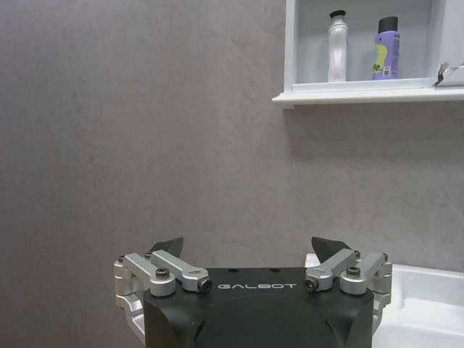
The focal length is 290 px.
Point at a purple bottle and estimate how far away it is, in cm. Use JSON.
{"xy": [387, 40], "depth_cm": 54.4}
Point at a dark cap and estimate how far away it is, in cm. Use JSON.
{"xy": [388, 23], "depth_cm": 54.5}
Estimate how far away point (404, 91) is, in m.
0.517
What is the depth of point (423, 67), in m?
0.596
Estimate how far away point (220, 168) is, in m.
0.787
